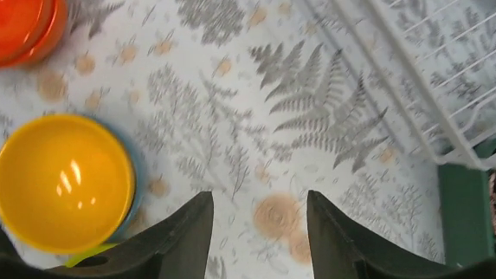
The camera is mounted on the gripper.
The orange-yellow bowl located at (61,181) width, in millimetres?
approx. 113 millimetres
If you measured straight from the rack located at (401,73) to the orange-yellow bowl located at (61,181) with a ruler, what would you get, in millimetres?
approx. 333 millimetres
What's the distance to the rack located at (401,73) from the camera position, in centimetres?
approx. 32.8 centimetres
